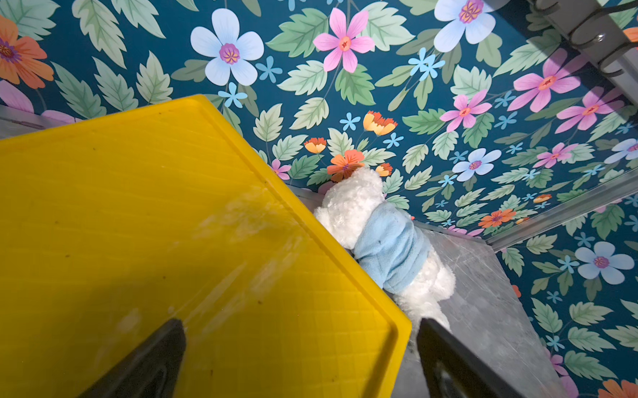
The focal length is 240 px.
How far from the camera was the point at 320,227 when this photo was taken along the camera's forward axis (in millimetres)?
153

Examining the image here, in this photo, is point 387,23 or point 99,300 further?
point 387,23

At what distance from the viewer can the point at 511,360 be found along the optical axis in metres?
0.54

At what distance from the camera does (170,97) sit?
32.8 cm

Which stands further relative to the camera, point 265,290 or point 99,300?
point 265,290

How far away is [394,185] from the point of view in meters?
0.54

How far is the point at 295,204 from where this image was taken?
152mm

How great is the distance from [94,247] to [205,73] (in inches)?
11.23

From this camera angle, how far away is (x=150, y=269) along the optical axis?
0.318 feet

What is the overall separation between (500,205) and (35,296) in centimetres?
79.3

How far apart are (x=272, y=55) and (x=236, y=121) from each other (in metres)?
0.11

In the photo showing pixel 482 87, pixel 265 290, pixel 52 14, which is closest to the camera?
pixel 265 290

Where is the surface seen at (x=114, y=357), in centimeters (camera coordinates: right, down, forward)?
(-7.0, 5.1, 7.9)

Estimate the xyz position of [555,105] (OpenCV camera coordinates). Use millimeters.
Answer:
(386, -145, 415)

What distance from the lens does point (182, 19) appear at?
0.26 meters

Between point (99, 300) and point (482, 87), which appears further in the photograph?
point (482, 87)

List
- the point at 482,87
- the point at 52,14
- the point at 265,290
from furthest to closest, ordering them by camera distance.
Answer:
the point at 482,87, the point at 52,14, the point at 265,290

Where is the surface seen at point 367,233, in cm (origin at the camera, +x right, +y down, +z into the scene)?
(7.5, 5.1, 39.1)

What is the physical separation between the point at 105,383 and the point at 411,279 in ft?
1.27

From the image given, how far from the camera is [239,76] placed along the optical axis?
318mm

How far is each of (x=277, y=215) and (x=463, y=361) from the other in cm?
10.2

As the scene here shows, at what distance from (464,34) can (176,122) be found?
0.36 metres

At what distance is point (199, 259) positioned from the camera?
0.11 meters
